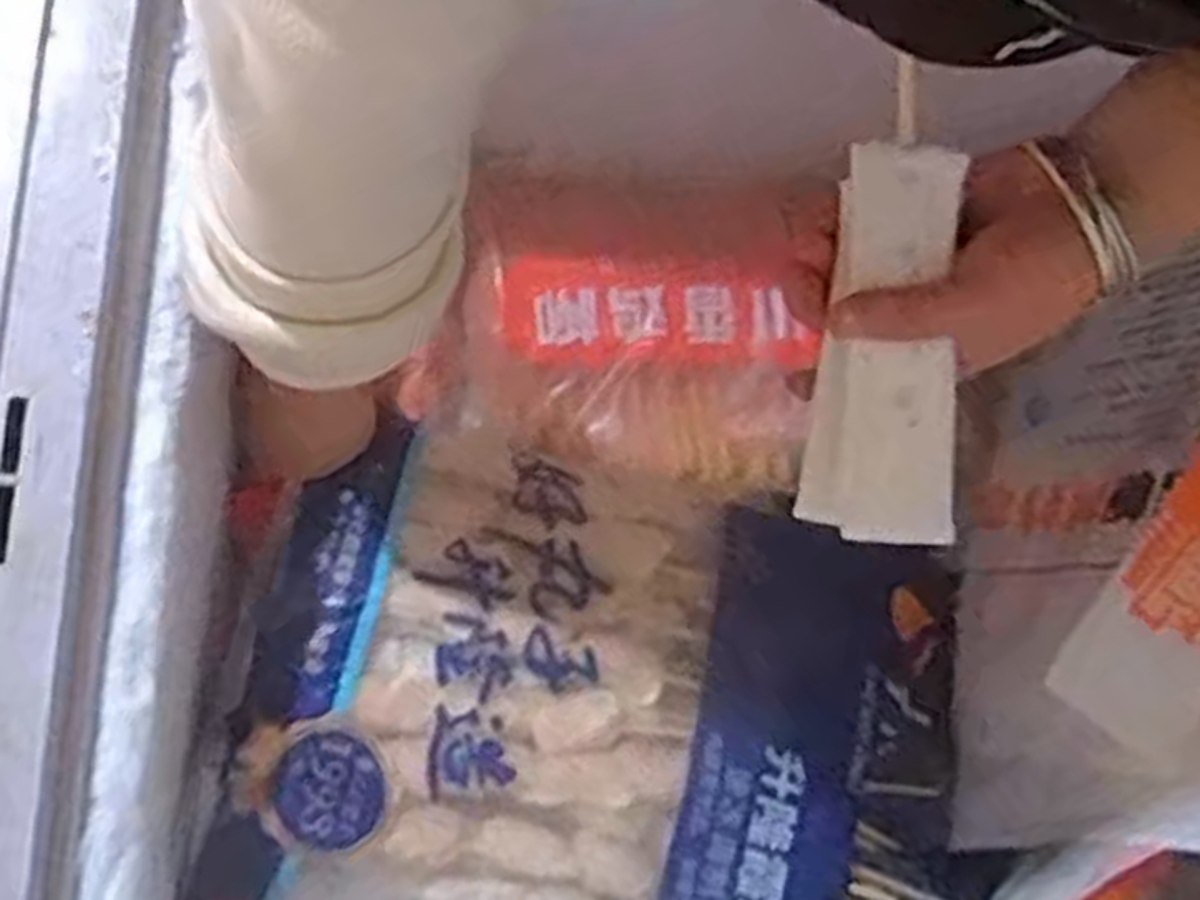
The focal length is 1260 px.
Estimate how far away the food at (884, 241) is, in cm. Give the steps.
Opposite edges: (902, 56), (881, 544)
Actual size ≈ 17.9 cm
Size in the image = √((902 - 881)² + (544 - 56)²) = 488 px
Depth = focal length × actual size / size in the image = 1260 × 17.9 / 488 = 46.2 cm
